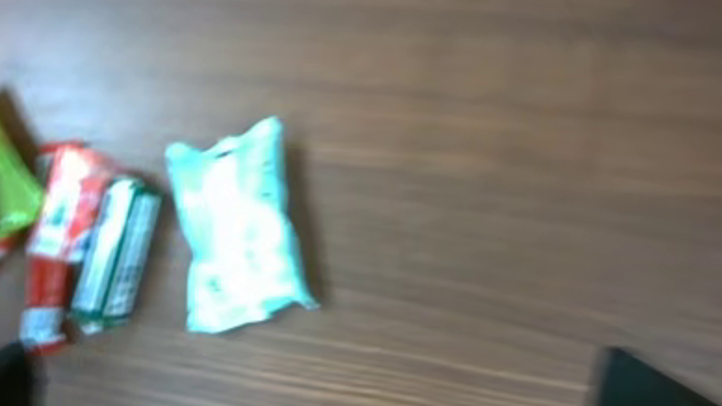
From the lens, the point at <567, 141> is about 398 mm away.
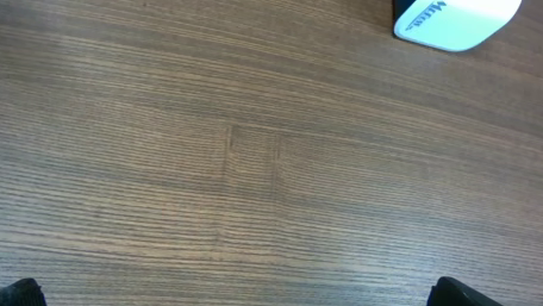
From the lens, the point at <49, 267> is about 208 mm away.
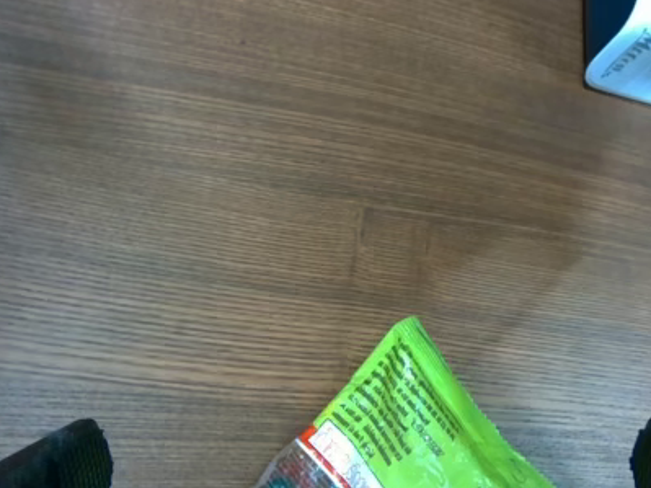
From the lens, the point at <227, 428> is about 234 mm away.
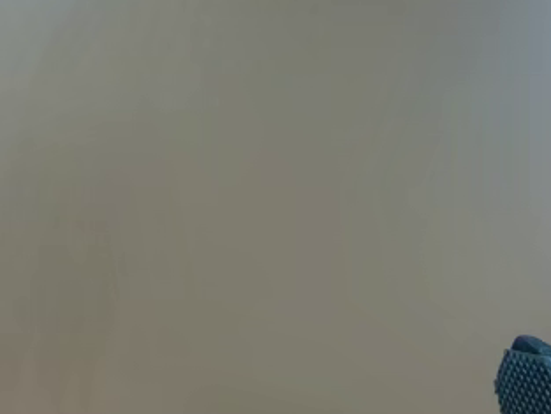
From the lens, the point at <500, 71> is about 714 mm away.
